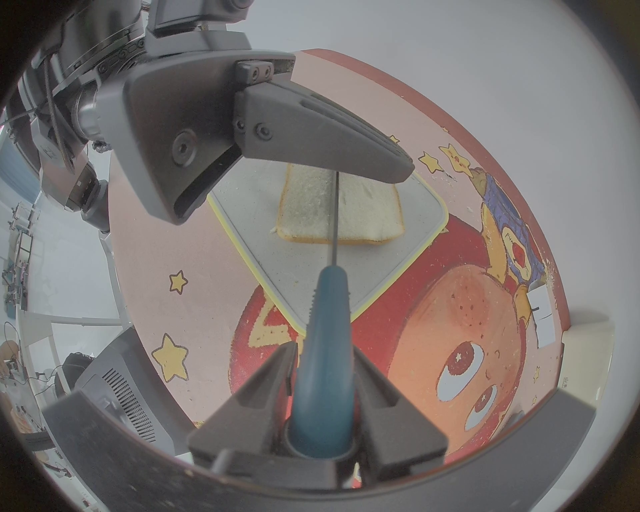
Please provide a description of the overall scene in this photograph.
A gripper holds a tool with a blue handle and a thin metal shaft, pointed towards a slice of white bread on a light board with yellow edging. The board rests on a surface decorated with colourful cartoon artwork and yellow stars. Another grey robotic gripper reaches in from the upper left.
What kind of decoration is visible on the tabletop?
The tabletop is decorated with cartoon characters and yellow stars on a pink background.
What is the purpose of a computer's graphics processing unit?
It performs the calculations needed to render images and video, and it can also accelerate other parallel computations.
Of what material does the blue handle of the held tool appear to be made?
The handle appears to be made of plastic.
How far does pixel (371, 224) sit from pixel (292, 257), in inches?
2.7 inches.
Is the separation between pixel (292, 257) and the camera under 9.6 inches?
Yes.
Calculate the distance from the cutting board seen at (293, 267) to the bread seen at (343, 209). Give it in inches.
2.5 inches.
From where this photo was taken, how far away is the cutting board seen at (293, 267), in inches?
5.3 inches.
